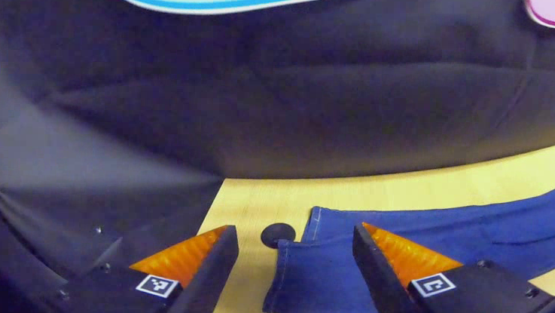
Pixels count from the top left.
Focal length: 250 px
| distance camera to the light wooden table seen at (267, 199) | 42.0 cm |
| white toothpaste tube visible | N |
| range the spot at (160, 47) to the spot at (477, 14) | 31.5 cm |
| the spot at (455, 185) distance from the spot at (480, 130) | 12.6 cm |
